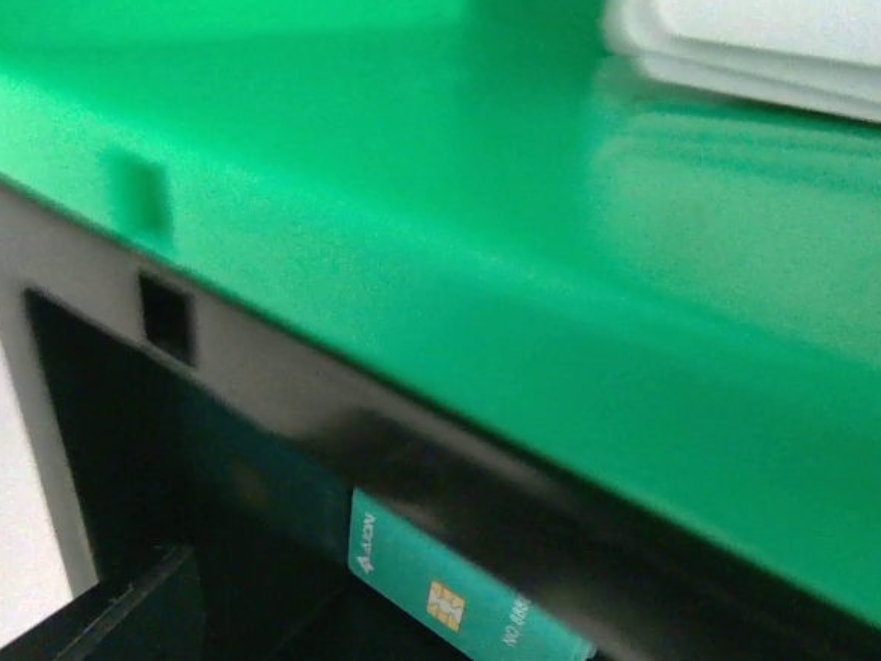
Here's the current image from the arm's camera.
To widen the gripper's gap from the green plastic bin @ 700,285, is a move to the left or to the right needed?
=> left
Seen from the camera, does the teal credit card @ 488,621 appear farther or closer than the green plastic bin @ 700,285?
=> farther
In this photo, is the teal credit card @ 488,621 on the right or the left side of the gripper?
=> right
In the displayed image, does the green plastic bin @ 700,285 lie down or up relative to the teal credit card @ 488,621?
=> up
